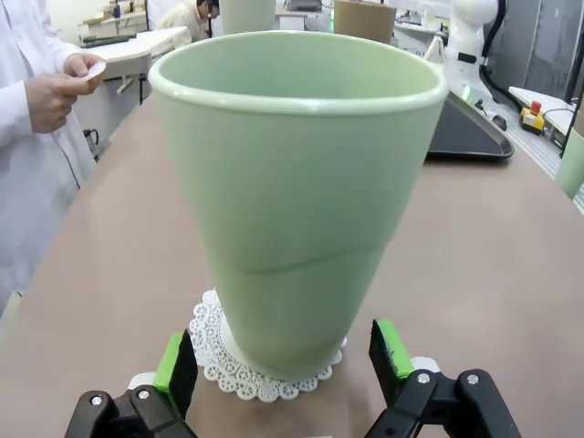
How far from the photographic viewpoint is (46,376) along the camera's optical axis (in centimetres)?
15.3

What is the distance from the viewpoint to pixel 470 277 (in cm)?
22.0

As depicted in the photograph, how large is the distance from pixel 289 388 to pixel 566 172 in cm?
73.1

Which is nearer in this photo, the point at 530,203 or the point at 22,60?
the point at 530,203

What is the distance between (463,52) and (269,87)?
0.892 meters

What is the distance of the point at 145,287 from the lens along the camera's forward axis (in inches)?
8.34

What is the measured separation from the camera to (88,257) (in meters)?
0.231

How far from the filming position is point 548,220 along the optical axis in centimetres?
27.3

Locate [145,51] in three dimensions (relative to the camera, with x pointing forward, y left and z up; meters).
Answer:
(0.910, 0.458, 0.568)

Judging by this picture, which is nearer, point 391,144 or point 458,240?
point 391,144

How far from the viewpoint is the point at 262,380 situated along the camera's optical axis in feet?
0.542

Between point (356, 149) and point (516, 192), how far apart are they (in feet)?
1.144

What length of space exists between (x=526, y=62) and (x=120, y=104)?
3.753 m

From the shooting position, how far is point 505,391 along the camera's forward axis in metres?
0.152

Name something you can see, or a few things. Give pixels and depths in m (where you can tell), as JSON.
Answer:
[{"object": "pale green tapered matte tumbler", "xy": [292, 192]}, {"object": "white lacy paper doily", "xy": [258, 377], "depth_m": 0.167}]

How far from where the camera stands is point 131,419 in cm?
8.1

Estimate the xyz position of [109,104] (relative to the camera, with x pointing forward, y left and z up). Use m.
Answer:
(2.410, 1.503, 1.032)

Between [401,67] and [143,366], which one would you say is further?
[143,366]
